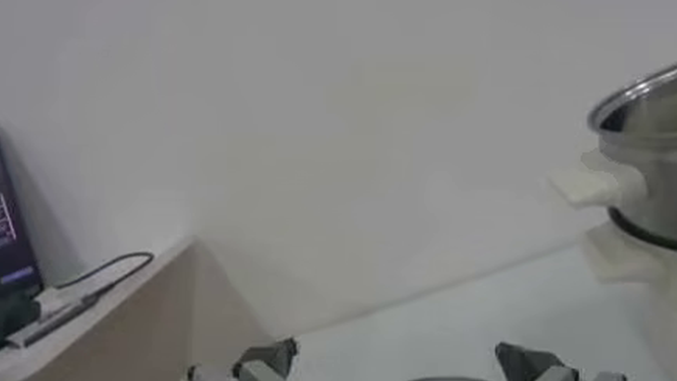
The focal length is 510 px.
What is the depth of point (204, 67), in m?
0.662
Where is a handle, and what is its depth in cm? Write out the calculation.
Position in the image: (621, 263)
Opposite edges: (603, 283), (633, 243)
Span in pixels = sqrt((633 - 603)^2 + (283 - 243)^2) = 50 px
Actual span ≈ 3.5 cm
Distance = focal length * actual span / span in pixels = 510 * 3.5 / 50 = 35.7 cm
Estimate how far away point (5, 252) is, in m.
0.703
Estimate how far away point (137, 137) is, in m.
0.694
